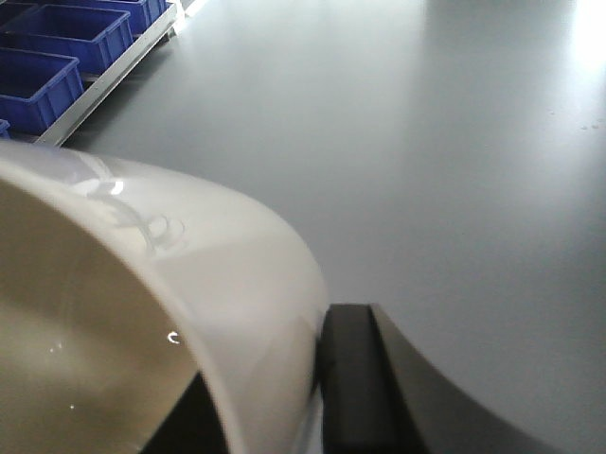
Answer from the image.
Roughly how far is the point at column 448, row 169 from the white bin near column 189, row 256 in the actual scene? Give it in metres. 1.621 metres
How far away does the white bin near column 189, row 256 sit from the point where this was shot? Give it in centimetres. 8.2 centimetres
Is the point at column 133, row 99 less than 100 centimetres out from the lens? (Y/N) N
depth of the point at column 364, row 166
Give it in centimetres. 169.0 centimetres
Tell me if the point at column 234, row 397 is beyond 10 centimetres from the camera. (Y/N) N
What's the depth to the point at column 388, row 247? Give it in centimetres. 139.8 centimetres
